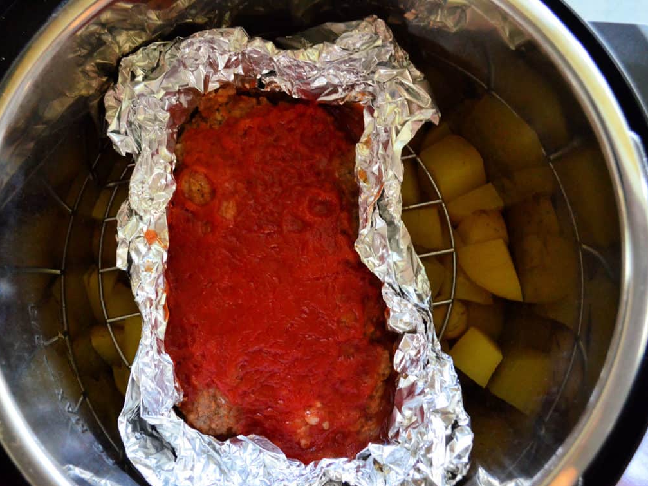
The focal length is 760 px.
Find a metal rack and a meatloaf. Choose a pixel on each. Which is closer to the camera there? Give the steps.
Metal rack: at (411, 206), depth ≈ 29.2 cm
Meatloaf: at (273, 280), depth ≈ 26.3 cm
Compare the depths: 26.3 < 29.2
Answer: meatloaf
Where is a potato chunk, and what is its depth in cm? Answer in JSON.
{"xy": [502, 137], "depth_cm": 27.7}
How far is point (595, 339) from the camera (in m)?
0.25
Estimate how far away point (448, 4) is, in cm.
24.7
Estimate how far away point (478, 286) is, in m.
0.29
